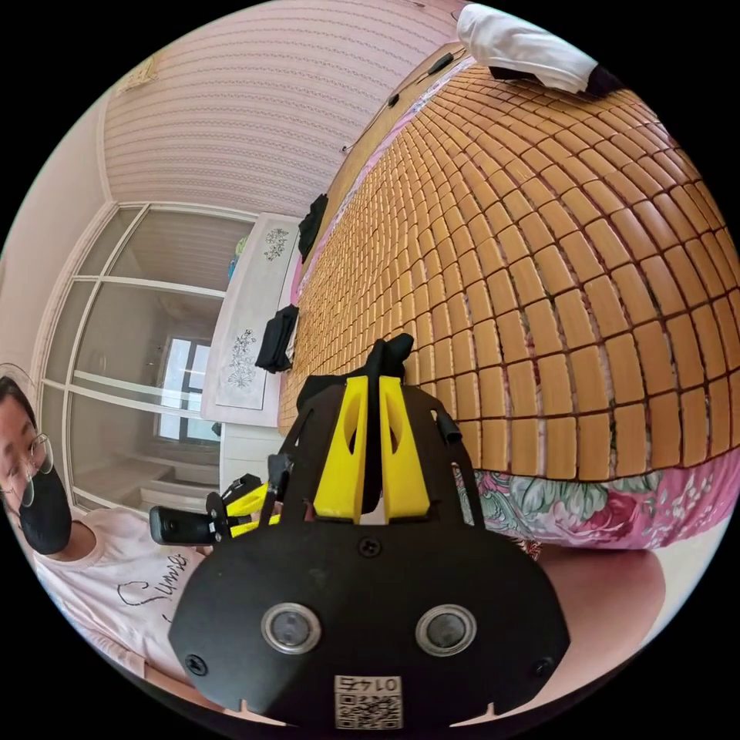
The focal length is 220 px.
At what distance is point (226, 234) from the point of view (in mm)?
1657

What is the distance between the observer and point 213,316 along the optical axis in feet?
5.386

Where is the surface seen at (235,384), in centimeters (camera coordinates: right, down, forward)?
(-100.3, 5.5, 143.8)

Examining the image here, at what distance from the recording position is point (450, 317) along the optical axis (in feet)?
0.716

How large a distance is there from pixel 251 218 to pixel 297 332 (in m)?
1.689

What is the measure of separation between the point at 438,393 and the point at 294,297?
168.4 centimetres

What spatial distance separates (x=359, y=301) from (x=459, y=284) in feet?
0.888

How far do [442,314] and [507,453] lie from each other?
0.158m

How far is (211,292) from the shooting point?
155.0 cm

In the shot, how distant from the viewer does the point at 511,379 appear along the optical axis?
154mm

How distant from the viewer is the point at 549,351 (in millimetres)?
127

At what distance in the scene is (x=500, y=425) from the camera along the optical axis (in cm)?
15.7

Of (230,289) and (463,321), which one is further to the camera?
(230,289)

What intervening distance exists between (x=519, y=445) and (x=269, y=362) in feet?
3.637

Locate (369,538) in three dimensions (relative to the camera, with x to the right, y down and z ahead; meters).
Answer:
(0.000, 0.041, 0.046)

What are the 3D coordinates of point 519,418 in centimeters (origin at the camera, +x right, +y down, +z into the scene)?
(11.7, 3.3, 14.4)

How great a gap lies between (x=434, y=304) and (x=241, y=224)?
254.3 cm

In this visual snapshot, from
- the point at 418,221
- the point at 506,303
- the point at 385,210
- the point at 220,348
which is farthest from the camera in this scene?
the point at 220,348

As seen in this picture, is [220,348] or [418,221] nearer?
[418,221]

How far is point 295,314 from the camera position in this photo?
109.4 cm

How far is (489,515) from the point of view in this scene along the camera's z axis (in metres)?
0.151

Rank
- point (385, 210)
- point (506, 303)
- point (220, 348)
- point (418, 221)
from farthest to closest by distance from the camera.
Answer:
point (220, 348) → point (385, 210) → point (418, 221) → point (506, 303)

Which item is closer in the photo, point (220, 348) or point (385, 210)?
point (385, 210)
